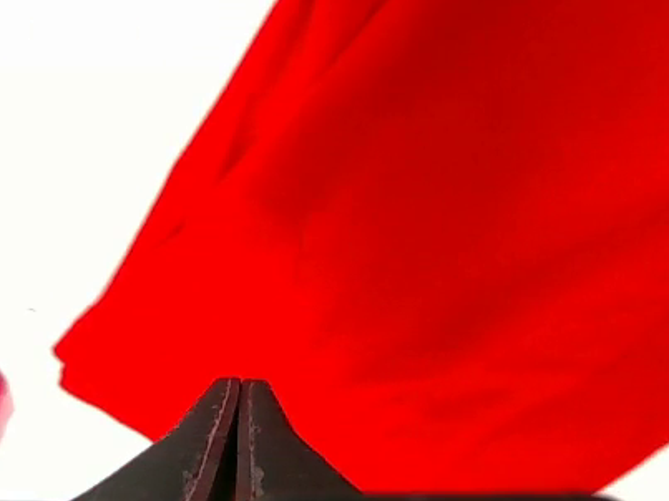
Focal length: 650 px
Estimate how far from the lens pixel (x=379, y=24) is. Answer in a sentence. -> In camera coordinates, pixel (x=379, y=24) has a depth of 17.8 centimetres.
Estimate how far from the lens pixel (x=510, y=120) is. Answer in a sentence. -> In camera coordinates, pixel (x=510, y=120) has a depth of 18.1 centimetres.
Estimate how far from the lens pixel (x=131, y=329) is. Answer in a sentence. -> In camera coordinates, pixel (x=131, y=329) has a depth of 22.3 centimetres.
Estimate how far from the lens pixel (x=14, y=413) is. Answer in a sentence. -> In camera coordinates, pixel (x=14, y=413) has a depth of 25.5 centimetres.
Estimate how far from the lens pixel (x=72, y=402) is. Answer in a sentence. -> In camera coordinates, pixel (x=72, y=402) has a depth of 24.8 centimetres.
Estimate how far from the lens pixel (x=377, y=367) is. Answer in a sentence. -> In camera coordinates, pixel (x=377, y=367) has a depth of 20.8 centimetres.
